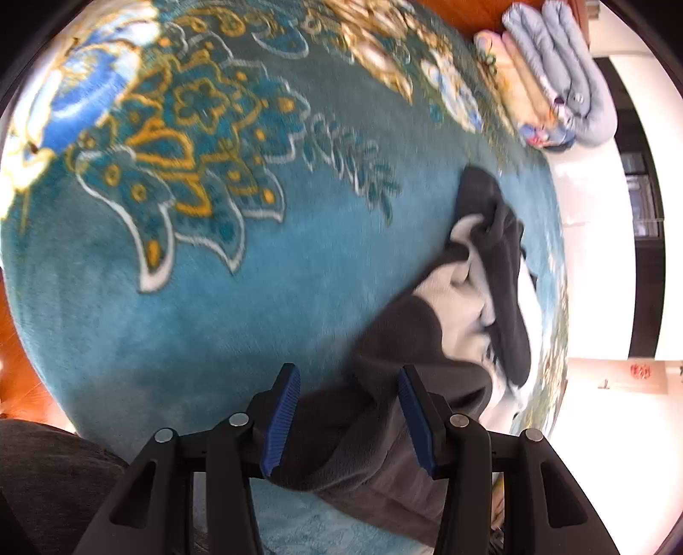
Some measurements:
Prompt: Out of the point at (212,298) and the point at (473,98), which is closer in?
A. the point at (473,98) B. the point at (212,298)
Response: B

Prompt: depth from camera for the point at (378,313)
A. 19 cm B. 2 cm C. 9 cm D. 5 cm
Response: A

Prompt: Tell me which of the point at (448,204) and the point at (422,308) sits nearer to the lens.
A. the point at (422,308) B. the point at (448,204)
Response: A

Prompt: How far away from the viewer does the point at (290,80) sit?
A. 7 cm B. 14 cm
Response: B

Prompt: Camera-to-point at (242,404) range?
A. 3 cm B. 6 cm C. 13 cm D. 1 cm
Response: C

